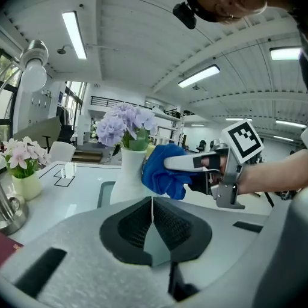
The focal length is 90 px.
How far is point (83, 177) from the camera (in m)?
0.384
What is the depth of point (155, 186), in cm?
18.7
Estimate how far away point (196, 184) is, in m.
0.187
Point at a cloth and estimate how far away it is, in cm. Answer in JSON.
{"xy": [164, 169], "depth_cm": 18.4}
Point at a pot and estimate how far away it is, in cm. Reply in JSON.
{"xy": [129, 175], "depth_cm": 20.2}
